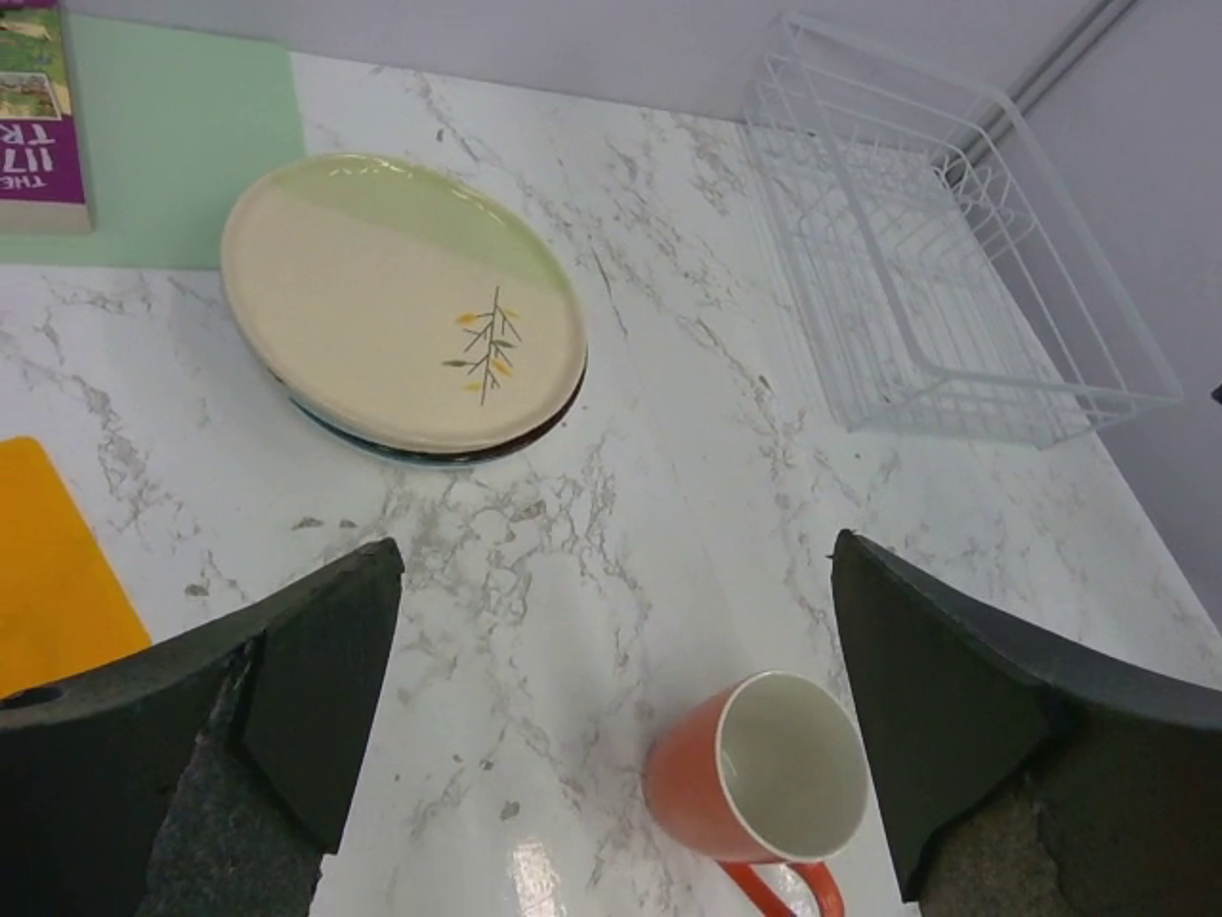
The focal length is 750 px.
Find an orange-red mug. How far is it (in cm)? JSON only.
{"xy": [757, 778], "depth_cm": 39.2}
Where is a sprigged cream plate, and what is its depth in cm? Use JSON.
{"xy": [413, 316], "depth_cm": 44.0}
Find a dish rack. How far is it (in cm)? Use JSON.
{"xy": [951, 323], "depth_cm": 75.2}
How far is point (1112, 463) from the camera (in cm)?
75.3
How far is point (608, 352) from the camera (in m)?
0.548
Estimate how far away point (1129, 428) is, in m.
0.794
